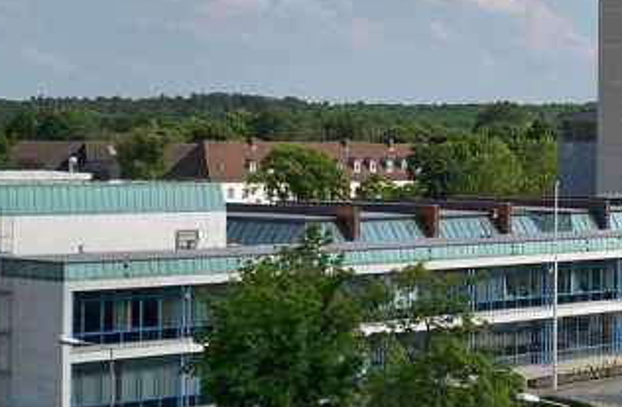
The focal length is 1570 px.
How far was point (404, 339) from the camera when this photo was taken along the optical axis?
58.5 metres

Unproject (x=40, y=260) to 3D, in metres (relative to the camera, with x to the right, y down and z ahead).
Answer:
(-11.94, 2.51, 70.42)

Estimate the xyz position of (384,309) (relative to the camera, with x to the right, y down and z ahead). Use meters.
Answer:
(2.81, 4.04, 59.79)

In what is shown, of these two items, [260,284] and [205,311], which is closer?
[260,284]

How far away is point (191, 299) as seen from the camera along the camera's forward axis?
242 ft

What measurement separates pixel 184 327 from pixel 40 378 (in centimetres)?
720

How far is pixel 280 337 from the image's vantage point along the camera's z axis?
191 feet

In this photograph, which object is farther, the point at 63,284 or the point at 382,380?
the point at 63,284

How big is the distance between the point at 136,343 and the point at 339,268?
13986mm

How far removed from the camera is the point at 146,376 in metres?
72.2

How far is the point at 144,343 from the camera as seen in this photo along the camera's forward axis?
7195 cm

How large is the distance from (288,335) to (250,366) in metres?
1.83

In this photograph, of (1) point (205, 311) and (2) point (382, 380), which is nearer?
(2) point (382, 380)

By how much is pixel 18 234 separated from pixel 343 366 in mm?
24985

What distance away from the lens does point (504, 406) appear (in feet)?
182

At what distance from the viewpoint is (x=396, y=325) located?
5891cm

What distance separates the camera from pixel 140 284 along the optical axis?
7133cm

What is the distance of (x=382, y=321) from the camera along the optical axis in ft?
195

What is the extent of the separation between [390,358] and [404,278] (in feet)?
12.3

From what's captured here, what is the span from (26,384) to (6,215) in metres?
9.72

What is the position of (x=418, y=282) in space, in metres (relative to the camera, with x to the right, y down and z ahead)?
(4.00, 2.93, 58.48)
